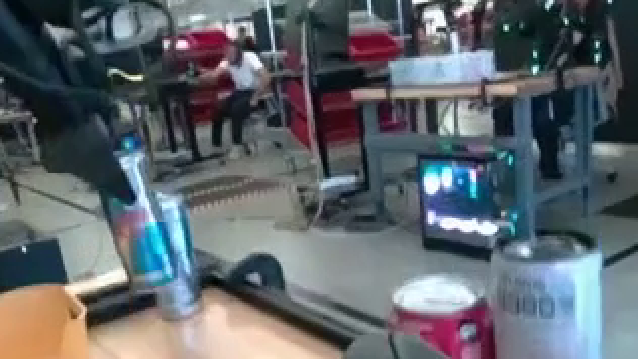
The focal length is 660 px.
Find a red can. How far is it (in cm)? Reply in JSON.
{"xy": [437, 301], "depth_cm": 37.9}
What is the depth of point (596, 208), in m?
3.939
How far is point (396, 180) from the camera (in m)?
4.524
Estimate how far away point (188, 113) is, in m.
5.771
